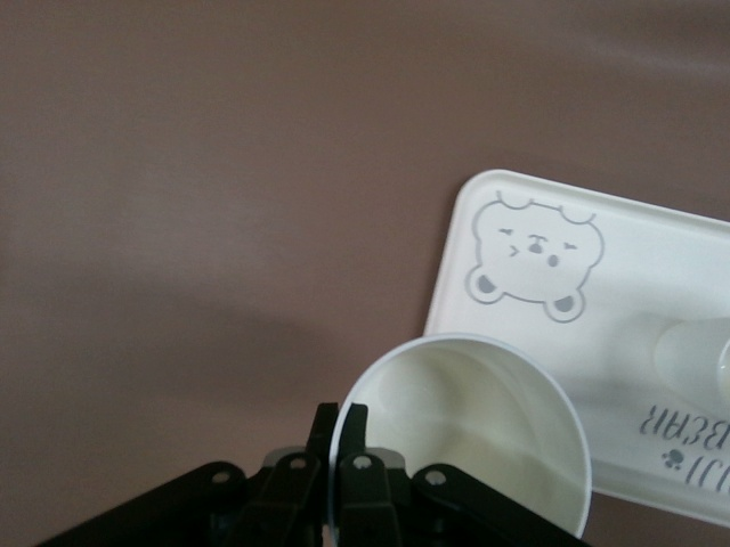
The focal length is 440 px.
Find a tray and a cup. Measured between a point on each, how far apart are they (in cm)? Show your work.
Tray: at (576, 276), depth ≈ 34.5 cm
Cup: at (464, 401), depth ≈ 19.8 cm
Gap in the image plane ≈ 13.3 cm
Depth gap = 34.5 − 19.8 = 14.7 cm
Straight-line distance = √(gap in the image plane² + depth gap²) = √(13.3² + 14.7²) = 19.8 cm
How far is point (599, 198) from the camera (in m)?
0.342
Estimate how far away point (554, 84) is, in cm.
35.6
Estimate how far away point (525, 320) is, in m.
0.345
